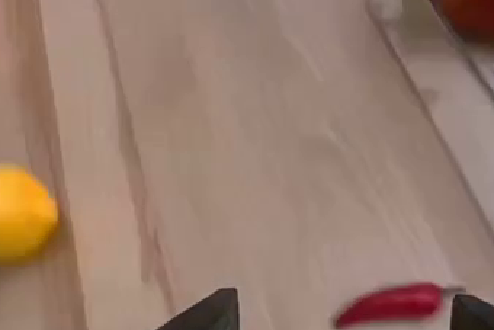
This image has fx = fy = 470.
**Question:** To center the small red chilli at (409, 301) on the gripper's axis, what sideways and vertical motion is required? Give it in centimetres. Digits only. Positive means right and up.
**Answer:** [3.9, -5.6]

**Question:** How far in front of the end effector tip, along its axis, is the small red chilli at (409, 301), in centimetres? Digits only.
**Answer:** 10.5

